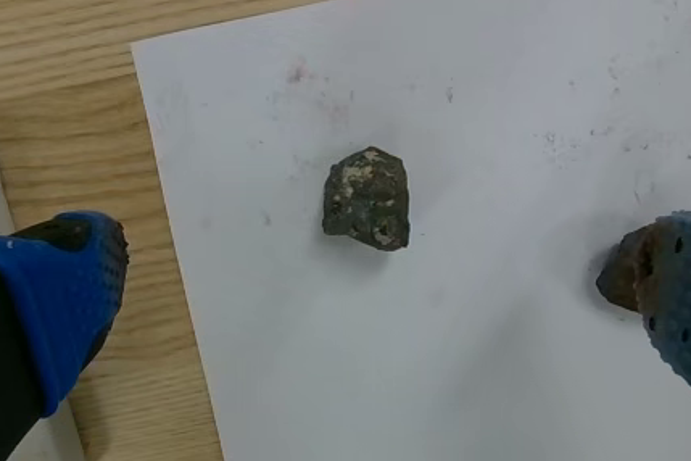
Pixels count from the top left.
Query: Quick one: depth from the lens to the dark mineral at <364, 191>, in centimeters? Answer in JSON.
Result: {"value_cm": 16.0}
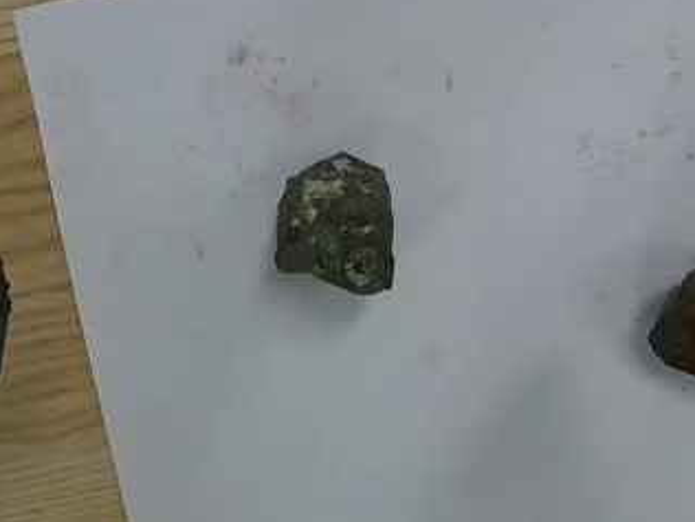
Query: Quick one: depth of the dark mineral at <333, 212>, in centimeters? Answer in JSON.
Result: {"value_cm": 16.0}
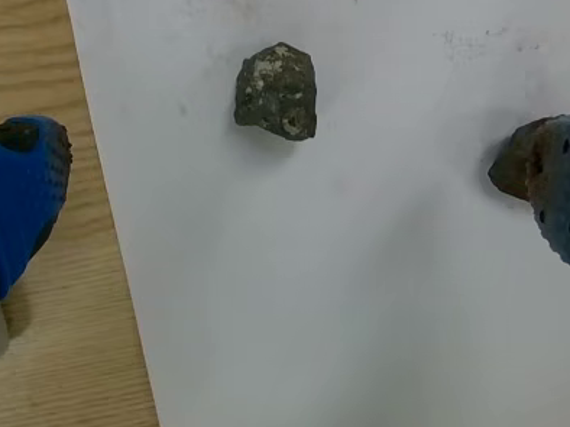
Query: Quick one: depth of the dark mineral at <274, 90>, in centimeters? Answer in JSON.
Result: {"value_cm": 15.3}
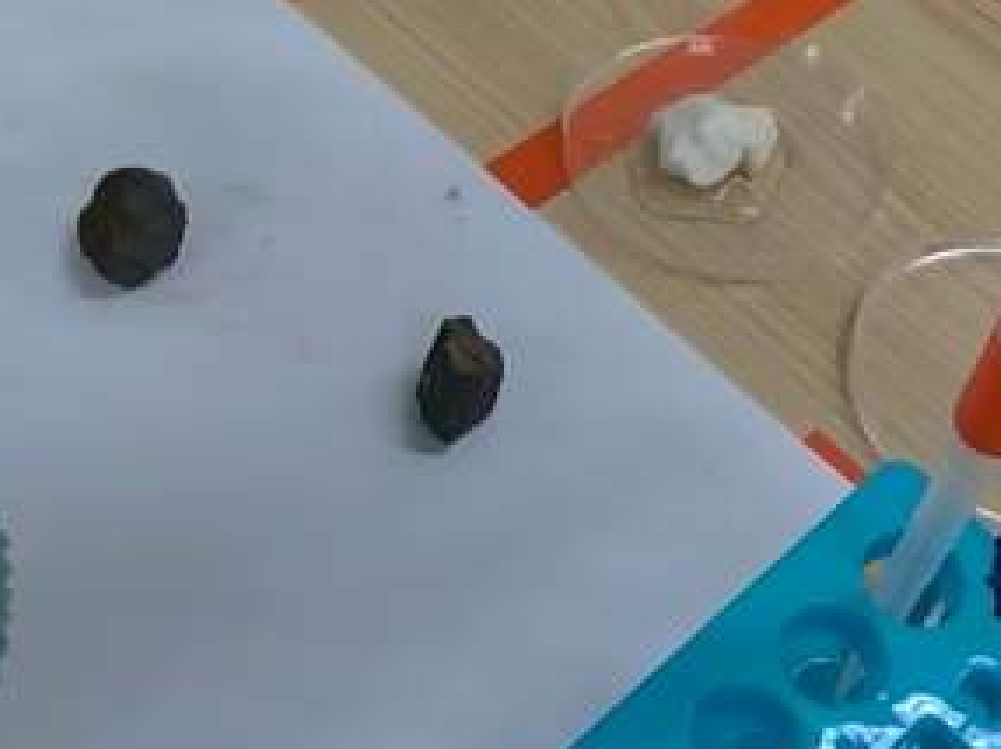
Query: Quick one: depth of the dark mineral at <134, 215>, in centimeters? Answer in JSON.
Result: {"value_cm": 32.6}
